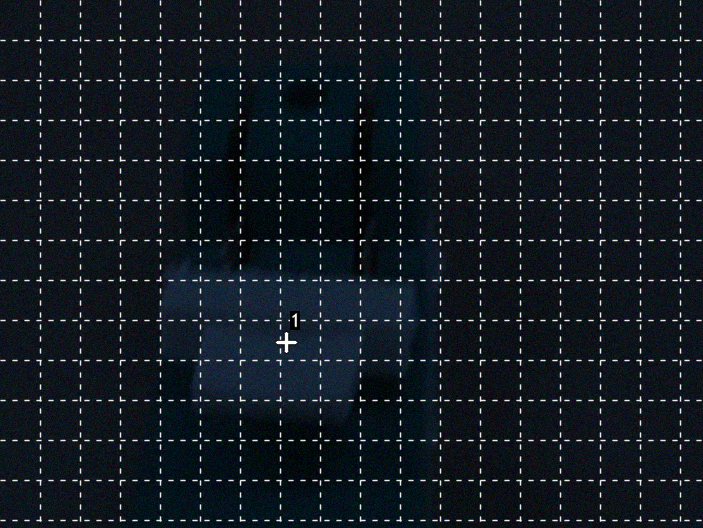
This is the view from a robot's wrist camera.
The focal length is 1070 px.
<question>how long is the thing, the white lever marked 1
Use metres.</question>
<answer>0.037 m.</answer>
